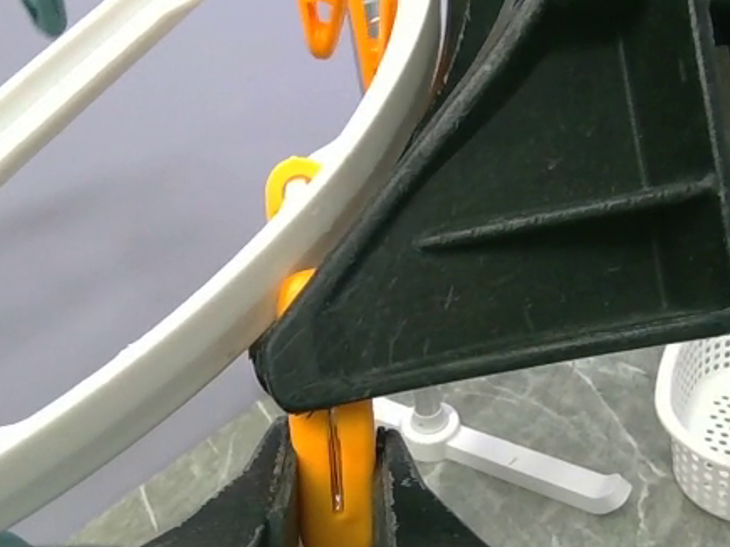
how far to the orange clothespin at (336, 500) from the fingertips 2.9 cm
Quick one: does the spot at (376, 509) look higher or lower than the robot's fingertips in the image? lower
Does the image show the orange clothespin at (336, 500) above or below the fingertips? below
